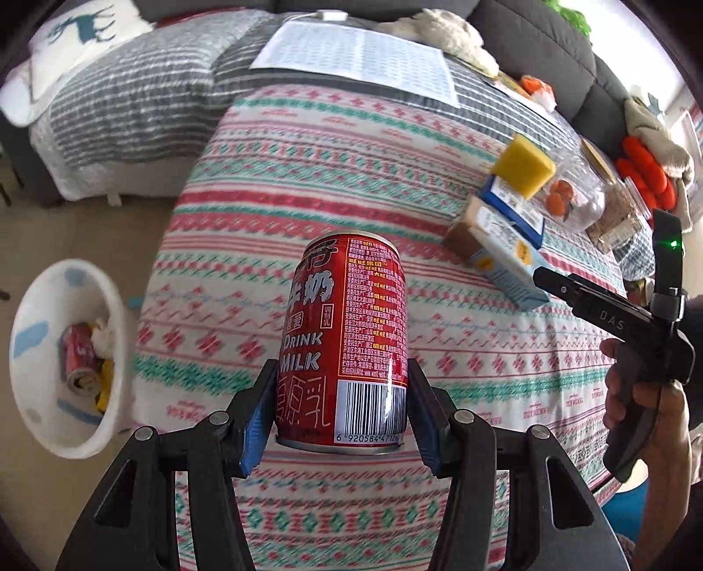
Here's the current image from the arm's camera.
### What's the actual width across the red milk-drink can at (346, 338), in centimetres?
4.4 centimetres

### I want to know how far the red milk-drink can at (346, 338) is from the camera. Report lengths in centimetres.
8.4 centimetres

